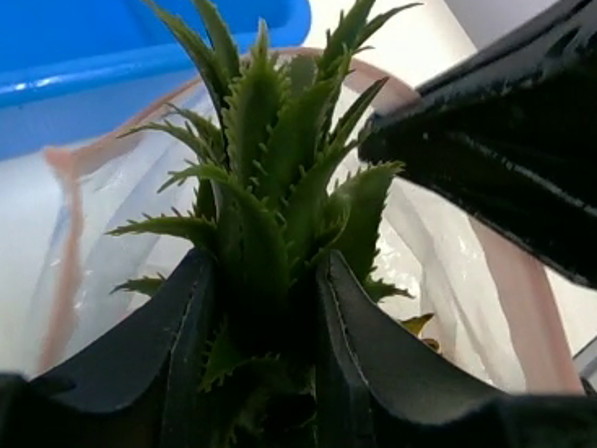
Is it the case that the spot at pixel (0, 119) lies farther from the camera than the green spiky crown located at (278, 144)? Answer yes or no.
yes
